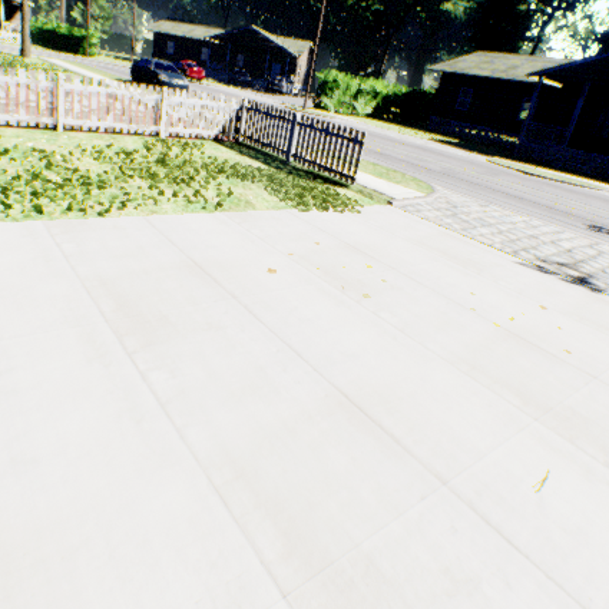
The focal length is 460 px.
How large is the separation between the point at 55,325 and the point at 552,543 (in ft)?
12.0

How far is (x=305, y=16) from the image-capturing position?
6240 centimetres

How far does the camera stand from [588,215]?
12641mm

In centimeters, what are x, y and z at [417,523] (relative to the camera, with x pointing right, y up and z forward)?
(62, -119, 275)

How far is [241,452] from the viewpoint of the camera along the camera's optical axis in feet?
9.58

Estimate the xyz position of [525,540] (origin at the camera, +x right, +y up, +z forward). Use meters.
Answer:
(1.22, -1.29, 2.80)

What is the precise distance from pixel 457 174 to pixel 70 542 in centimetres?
1580

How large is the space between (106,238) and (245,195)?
3337 mm

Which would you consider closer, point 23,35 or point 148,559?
point 148,559

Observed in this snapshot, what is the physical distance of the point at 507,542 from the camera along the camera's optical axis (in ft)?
9.09

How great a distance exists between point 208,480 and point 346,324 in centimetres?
226

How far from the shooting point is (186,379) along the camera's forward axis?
340 cm

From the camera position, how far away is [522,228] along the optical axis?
9.53 m

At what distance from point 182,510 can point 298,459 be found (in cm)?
76

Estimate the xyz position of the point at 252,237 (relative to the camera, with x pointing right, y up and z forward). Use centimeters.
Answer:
(-73, 96, 627)

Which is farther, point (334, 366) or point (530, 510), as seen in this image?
point (334, 366)

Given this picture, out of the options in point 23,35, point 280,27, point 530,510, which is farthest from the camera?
point 280,27

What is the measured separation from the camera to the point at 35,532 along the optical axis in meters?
2.24

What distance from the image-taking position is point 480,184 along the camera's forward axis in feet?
47.0

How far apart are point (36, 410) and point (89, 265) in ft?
6.97

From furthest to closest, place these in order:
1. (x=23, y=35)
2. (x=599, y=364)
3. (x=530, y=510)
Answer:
(x=23, y=35) → (x=599, y=364) → (x=530, y=510)

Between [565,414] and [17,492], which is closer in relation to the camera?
[17,492]

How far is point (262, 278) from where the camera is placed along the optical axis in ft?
16.9
